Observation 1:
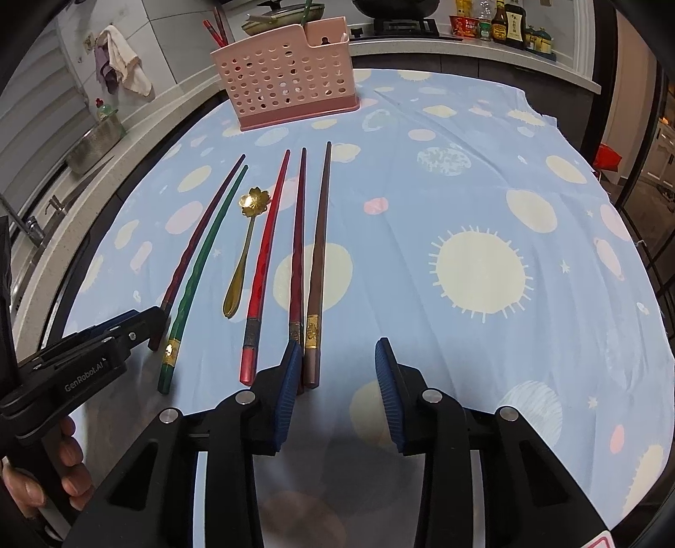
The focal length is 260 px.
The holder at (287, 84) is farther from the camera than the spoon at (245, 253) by eight centimetres.
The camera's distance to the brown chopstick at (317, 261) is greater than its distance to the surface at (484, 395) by six centimetres.
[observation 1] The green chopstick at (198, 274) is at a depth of eighteen centimetres.
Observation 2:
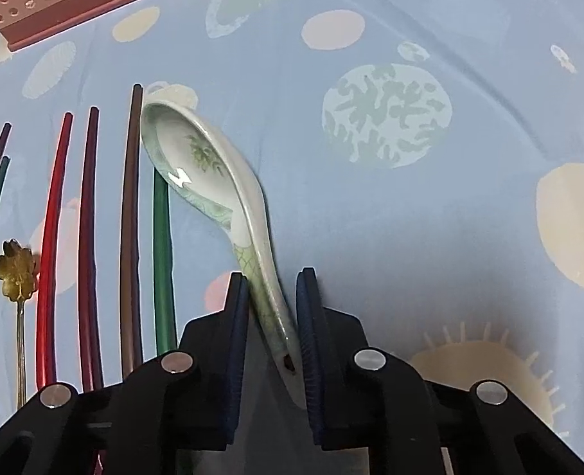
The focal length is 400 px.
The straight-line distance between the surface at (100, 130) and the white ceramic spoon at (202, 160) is seven centimetres.
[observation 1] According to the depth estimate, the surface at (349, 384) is thirteen centimetres from the camera.
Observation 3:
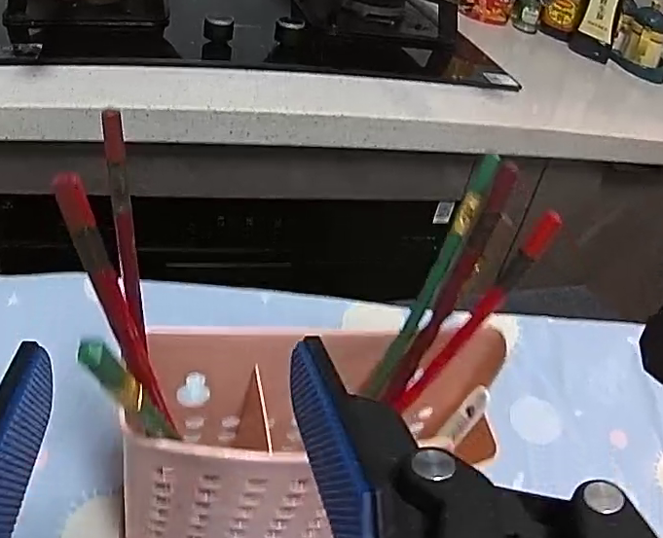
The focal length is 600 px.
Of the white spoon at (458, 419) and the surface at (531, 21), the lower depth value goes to the white spoon at (458, 419).
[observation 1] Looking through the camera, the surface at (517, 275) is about fourteen centimetres away.
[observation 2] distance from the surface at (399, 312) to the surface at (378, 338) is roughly one centimetre
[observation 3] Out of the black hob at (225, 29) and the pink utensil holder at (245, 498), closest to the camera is the pink utensil holder.
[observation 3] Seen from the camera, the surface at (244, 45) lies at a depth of seventy-three centimetres.
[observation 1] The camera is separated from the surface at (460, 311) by thirteen centimetres.
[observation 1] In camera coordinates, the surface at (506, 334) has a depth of twelve centimetres.
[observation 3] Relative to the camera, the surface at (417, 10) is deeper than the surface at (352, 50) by fifteen centimetres.
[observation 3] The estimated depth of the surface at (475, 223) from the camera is twenty-six centimetres.
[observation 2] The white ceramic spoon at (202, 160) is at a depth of fourteen centimetres.
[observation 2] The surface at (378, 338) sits twelve centimetres from the camera.
